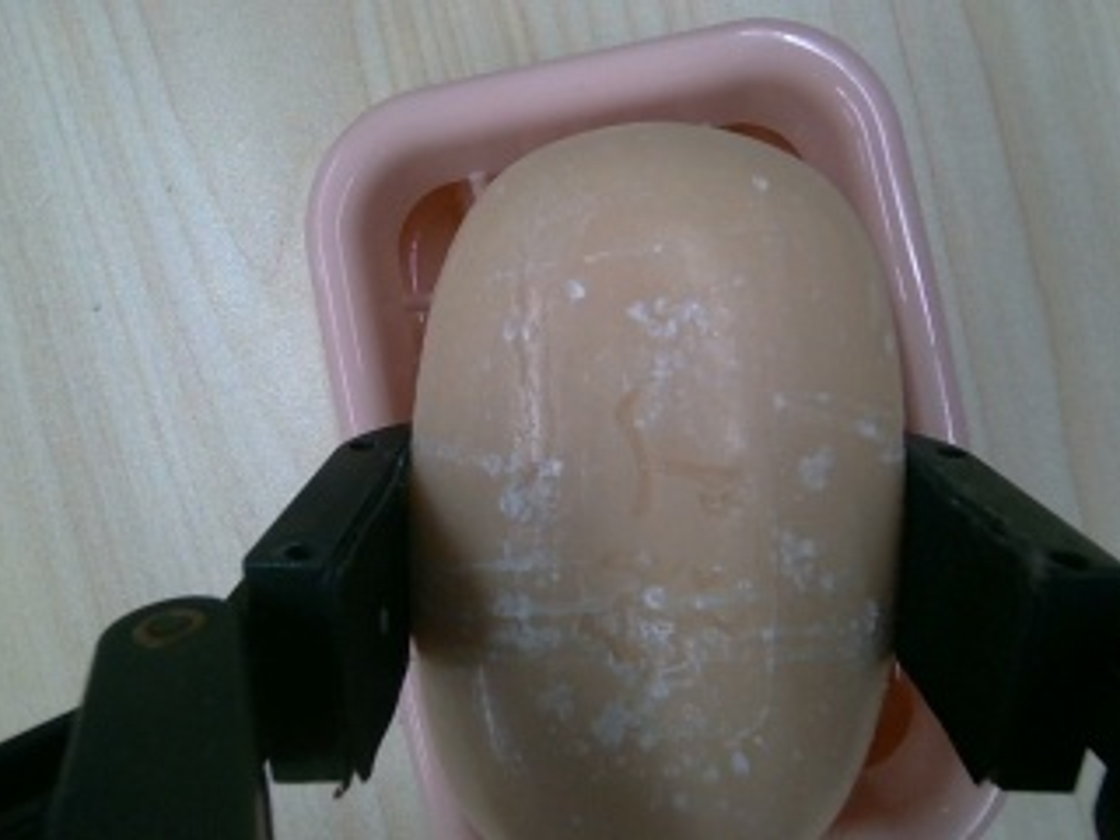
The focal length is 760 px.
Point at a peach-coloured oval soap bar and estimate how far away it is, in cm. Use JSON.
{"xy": [656, 474], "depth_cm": 6.9}
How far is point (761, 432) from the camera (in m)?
0.070
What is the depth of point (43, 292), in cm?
14.1
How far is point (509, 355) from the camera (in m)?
0.072
